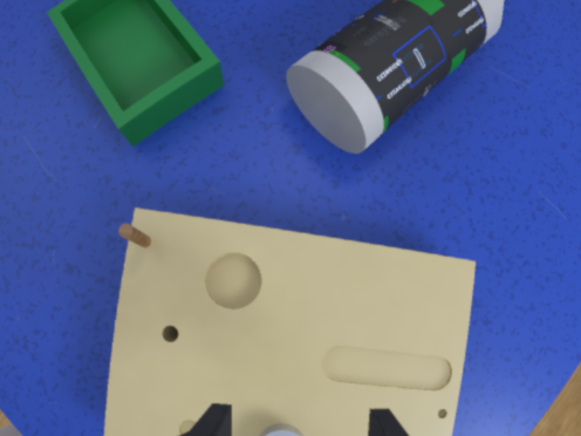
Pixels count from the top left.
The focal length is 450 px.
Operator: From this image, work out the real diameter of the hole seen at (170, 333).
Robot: 0.4 in
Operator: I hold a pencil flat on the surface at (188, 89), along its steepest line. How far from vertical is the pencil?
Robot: 1°
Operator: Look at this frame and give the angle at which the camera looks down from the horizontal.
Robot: 78°
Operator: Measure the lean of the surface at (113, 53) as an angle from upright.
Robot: 90°
